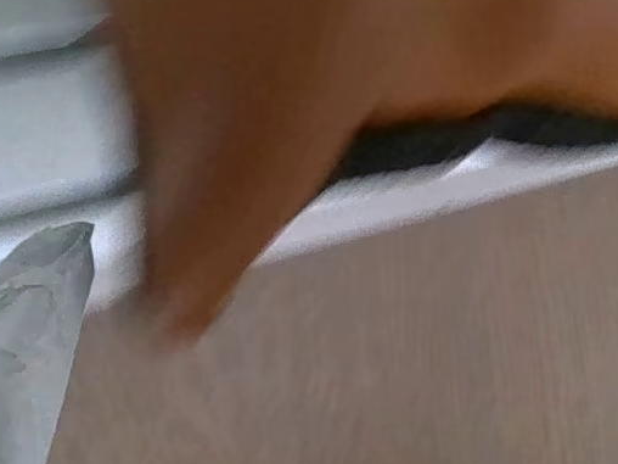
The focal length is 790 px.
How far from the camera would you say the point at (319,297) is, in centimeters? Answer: About 34.9 centimeters
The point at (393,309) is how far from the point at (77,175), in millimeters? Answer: About 178 millimeters
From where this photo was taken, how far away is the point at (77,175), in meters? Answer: About 0.235 meters
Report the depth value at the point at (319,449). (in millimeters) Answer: About 360 millimeters
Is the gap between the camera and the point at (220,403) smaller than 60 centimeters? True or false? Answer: True
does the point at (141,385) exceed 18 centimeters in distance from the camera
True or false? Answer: True
